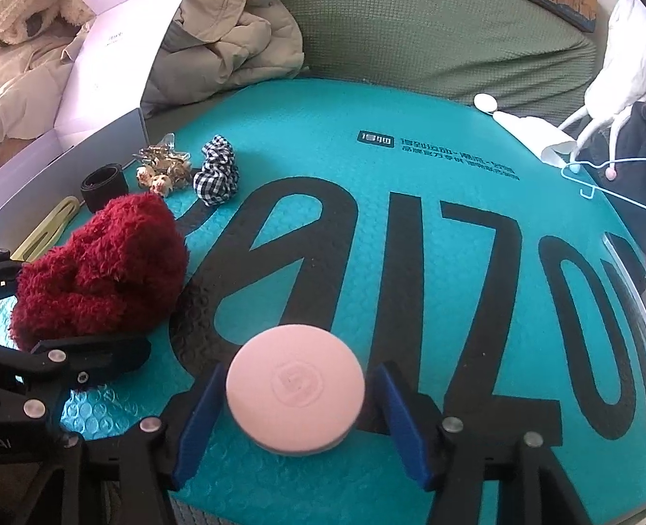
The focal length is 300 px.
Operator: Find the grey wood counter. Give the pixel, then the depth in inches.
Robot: I don't see any grey wood counter in this image.
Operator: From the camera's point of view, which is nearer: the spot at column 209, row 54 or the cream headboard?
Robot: I can't tell, because I don't see any cream headboard.
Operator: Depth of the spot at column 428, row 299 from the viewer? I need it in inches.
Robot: That's 6.2 inches.
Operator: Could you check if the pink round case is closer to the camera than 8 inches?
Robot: yes
